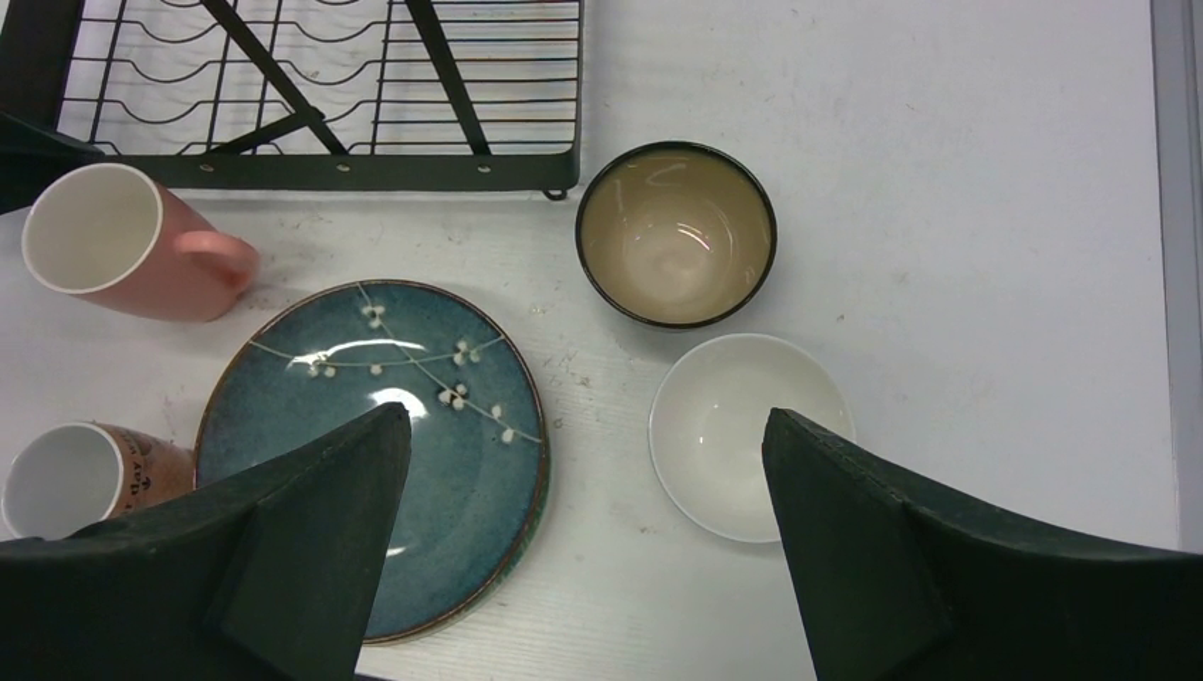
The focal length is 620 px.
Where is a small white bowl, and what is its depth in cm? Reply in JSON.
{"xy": [745, 375], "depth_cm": 38.2}
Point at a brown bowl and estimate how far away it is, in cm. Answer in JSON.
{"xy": [674, 216], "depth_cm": 42.3}
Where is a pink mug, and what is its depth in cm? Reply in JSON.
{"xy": [122, 248], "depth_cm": 40.2}
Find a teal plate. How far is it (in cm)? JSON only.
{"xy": [386, 341], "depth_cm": 39.3}
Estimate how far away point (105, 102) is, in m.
0.49
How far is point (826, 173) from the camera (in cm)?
45.7
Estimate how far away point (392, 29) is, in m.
0.50
